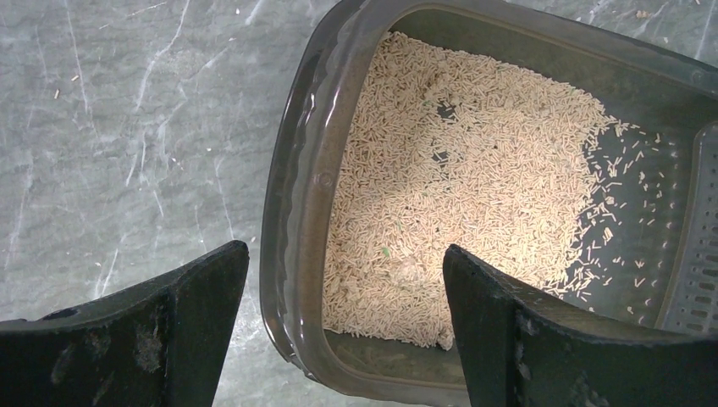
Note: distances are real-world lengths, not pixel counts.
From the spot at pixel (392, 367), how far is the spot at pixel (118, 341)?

217 millimeters

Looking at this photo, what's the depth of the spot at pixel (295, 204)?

180 millimeters

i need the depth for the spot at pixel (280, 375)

294 millimeters

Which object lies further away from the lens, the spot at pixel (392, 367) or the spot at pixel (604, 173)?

the spot at pixel (604, 173)

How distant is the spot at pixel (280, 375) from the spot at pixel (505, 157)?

253 millimeters

